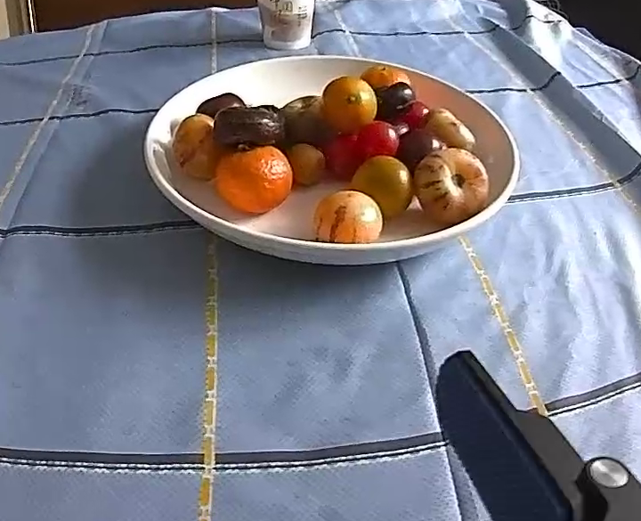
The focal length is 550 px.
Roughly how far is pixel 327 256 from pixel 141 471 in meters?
0.141

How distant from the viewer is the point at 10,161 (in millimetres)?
391

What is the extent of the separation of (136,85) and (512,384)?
434mm

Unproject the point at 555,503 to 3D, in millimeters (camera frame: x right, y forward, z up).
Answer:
(37, 73, -37)

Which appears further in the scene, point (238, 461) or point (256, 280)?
point (256, 280)

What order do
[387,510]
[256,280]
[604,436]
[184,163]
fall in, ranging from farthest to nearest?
[184,163] → [256,280] → [604,436] → [387,510]

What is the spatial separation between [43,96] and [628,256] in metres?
0.536

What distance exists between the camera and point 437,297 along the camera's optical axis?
0.307 metres

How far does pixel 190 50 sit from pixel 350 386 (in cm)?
45.8

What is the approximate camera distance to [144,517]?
0.203 meters

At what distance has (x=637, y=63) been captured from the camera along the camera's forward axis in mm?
543

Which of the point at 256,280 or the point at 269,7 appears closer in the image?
the point at 256,280

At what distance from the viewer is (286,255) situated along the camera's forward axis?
0.294m

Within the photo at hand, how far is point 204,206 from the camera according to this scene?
33.2 cm

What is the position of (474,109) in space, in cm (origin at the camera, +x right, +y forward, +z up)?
(12.6, 41.2, 11.5)

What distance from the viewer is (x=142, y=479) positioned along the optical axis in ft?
0.710

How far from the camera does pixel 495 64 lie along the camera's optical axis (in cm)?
56.5

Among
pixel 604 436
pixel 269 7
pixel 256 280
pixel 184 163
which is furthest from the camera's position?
pixel 269 7

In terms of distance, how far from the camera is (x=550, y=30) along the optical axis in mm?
627

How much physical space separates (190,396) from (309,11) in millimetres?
456

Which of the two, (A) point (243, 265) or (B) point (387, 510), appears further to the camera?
(A) point (243, 265)

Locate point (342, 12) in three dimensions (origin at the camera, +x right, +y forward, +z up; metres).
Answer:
(0.037, 0.644, 0.309)

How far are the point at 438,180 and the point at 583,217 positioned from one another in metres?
0.135
